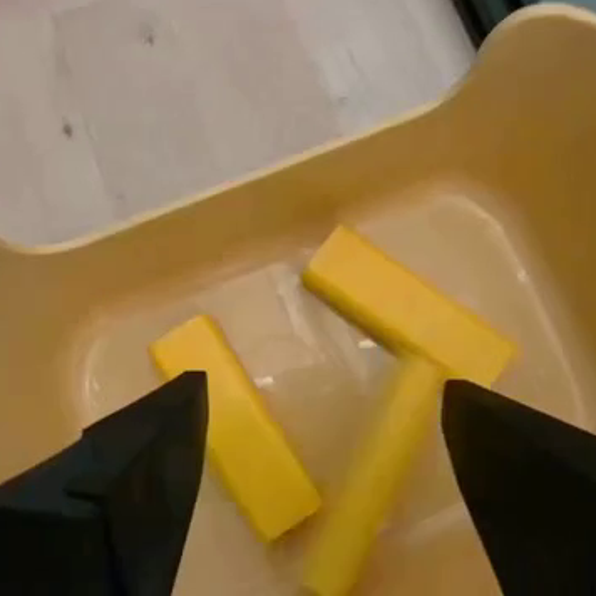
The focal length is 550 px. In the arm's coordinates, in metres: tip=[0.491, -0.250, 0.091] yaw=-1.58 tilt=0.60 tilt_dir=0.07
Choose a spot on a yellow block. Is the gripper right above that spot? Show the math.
Yellow block: pixel (263, 472)
Where the gripper would land: (323, 409)
Offset right in the picture ~ -0.020 m
Offset up in the picture ~ -0.020 m
Picture right, in the arm's axes = (cos(yaw), sin(yaw)) = (cos(-1.58), sin(-1.58)) = (-0.009, -1.000)
Picture up, in the arm's axes = (-sin(yaw), cos(yaw)) = (1.000, -0.009)
Move = offset right * picture right + offset up * picture up = -0.020 * (-0.009, -1.000) + (-0.020) * (1.000, -0.009) = (-0.020, 0.020) m
Target = tip + move = (0.491, -0.250) + (-0.020, 0.020) = (0.471, -0.230) m
Length of the move = sqrt((-0.020)**2 + 0.020**2) = 0.028 m
Lined up (within 0.02 m)? 0.028 >= 0.02, so no
